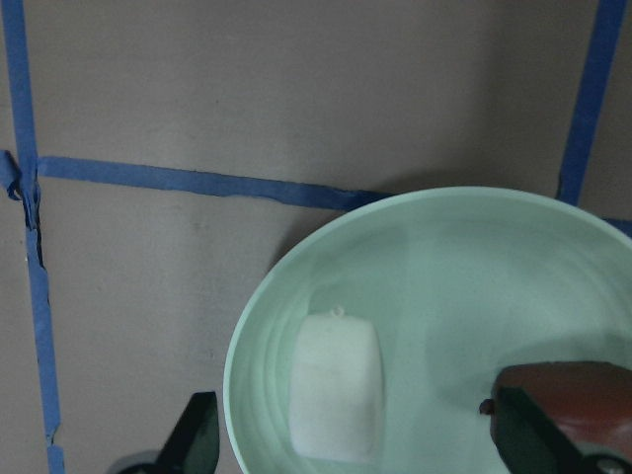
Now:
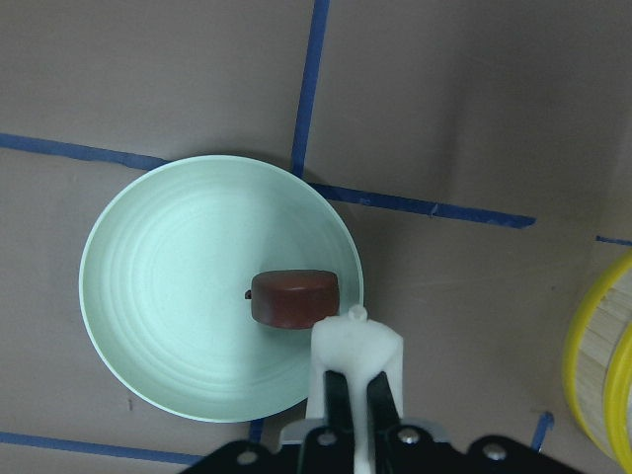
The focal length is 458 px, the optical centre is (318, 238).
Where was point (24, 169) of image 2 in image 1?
[128, 213]
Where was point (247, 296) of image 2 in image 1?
[484, 410]
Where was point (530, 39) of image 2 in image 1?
out of view
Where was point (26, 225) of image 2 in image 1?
[137, 294]
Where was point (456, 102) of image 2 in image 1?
out of view
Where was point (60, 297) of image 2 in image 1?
[190, 393]
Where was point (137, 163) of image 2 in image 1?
[300, 196]
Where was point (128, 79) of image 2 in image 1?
[285, 56]
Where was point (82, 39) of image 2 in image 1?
out of view
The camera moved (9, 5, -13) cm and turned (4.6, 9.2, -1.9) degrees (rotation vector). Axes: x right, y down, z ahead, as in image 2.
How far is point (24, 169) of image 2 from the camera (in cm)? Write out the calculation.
Same point in image 1: (128, 213)
Lens distortion: small
Without the rotation = (128, 213) rotated by (-4.6, -9.2, 1.9) degrees = (36, 241)
Disparity in y = 241 - 169 = 72 px
Pixels from centre = 241 - 238 = 3 px
Depth = (focal length × move down - pixels from centre × move ahead) / disparity = (458 × 5 - 3 × (-13)) / 72 = (2290 - (-39)) / 72 = 2329 / 72 = 32.3 cm
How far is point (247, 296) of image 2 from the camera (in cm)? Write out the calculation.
Same point in image 1: (484, 410)
Lens distortion: small
Without the rotation = (484, 410) rotated by (-4.6, -9.2, 1.9) degrees = (403, 449)
Disparity in x = 403 - 247 = 156 px
Pixels from centre = 403 - 318 = 85 px
Depth = (focal length × move right - pixels from centre × move ahead) / disparity = (458 × 9 - 85 × (-13)) / 156 = (4122 - (-1105)) / 156 = 5227 / 156 = 33.5 cm
